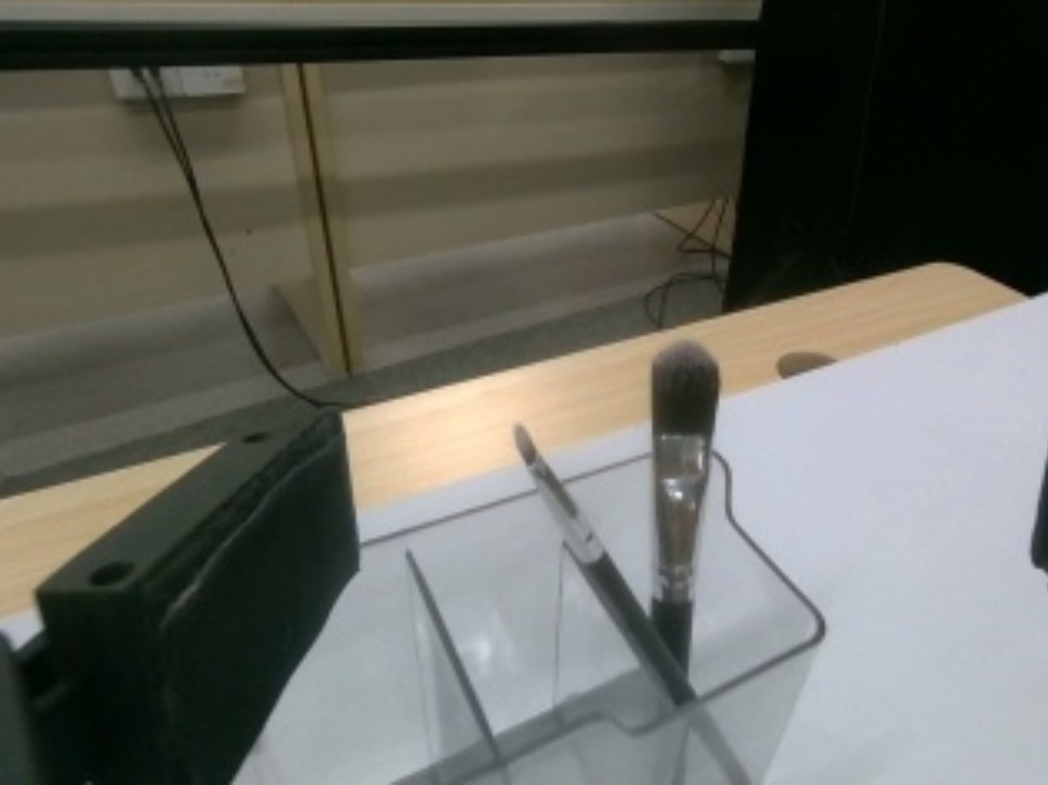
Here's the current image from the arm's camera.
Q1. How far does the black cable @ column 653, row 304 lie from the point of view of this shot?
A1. Roughly 1970 millimetres from the viewpoint.

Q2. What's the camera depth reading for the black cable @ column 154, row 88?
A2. 1037 millimetres.

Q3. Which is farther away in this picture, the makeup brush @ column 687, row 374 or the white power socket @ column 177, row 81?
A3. My answer is the white power socket.

